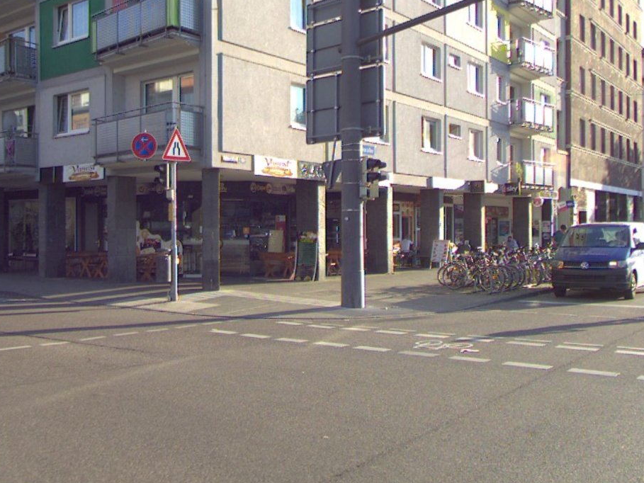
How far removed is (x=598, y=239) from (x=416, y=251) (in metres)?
9.89

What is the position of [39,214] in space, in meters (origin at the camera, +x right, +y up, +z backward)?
(-9.24, 0.82, -21.92)

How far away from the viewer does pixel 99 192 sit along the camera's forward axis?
2444 centimetres

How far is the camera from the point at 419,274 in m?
24.4

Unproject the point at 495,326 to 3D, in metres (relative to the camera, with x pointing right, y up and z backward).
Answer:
(2.80, -1.36, -12.41)

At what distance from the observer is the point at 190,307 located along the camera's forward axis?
15.1 m

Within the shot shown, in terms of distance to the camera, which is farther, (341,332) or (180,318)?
(180,318)

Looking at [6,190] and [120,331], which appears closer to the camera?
[120,331]

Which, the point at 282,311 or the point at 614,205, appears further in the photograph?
the point at 614,205

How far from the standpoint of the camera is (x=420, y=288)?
19.6m

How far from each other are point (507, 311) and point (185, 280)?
362 inches

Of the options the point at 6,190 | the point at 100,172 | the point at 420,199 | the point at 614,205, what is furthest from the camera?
the point at 614,205

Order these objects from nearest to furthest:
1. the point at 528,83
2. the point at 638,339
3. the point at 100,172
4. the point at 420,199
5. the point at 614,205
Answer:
the point at 638,339 < the point at 100,172 < the point at 420,199 < the point at 528,83 < the point at 614,205

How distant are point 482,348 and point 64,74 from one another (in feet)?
53.2

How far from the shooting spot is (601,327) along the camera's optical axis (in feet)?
40.6

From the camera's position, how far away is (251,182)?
2295 cm

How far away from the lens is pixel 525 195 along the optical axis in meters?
38.7

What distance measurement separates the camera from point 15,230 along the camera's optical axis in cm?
2722

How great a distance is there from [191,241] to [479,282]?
347 inches

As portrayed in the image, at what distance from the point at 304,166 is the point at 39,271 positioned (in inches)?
366

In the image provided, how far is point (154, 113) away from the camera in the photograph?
1732 centimetres

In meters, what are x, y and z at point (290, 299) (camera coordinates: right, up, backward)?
(-0.76, -1.28, -16.33)

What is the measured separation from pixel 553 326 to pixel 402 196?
19.6 meters
